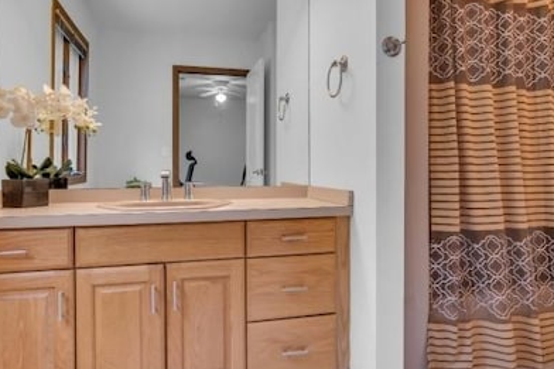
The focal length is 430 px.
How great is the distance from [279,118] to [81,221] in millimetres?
1200

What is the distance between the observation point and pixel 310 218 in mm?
1897

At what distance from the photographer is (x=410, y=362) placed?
182 cm

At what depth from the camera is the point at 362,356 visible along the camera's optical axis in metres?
1.83

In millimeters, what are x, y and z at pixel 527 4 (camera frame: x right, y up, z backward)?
(1139, 817, -1903)

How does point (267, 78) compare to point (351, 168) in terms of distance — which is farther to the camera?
point (267, 78)

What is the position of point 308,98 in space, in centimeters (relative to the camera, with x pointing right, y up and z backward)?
(18, 48, -236)

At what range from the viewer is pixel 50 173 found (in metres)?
2.03

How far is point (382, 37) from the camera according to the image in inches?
64.5

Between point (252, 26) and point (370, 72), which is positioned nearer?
point (370, 72)

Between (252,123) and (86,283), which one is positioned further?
(252,123)

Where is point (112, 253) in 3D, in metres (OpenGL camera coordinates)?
(-0.63, -0.26, -1.69)

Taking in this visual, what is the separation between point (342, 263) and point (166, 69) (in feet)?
4.44

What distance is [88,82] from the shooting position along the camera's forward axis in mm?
2169

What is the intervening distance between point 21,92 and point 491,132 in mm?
1981

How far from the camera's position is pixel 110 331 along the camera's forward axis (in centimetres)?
171

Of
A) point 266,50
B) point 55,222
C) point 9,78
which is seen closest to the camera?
point 55,222

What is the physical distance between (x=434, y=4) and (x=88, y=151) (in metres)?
1.77

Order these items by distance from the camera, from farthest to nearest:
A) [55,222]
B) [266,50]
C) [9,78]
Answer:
[266,50] > [9,78] > [55,222]

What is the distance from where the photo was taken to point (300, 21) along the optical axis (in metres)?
2.37

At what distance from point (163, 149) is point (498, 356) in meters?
1.83

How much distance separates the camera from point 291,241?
1.88 metres

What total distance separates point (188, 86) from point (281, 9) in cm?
68
